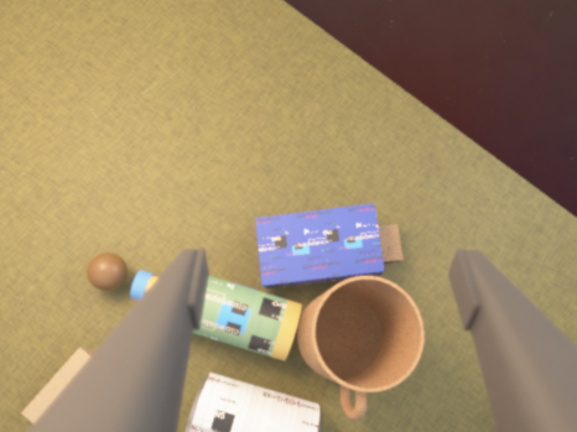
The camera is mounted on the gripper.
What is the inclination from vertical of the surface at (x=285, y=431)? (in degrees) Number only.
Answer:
82
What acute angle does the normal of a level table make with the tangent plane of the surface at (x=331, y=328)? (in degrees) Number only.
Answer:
90
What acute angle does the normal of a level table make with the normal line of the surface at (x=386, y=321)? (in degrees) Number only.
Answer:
90
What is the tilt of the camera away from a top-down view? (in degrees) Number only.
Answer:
16
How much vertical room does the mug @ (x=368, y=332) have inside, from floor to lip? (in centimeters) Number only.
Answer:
12
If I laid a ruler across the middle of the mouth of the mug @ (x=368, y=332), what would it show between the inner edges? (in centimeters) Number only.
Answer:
9
